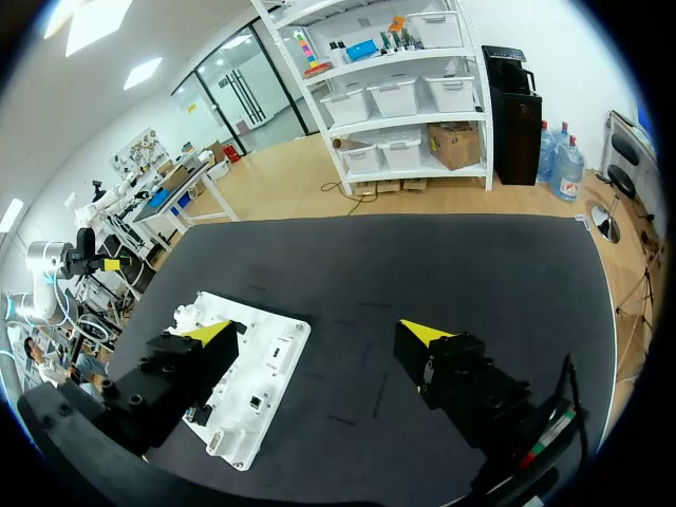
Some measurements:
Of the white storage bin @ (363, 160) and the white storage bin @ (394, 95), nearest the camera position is the white storage bin @ (394, 95).
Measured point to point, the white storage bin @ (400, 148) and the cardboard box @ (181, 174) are 1739 mm apart.
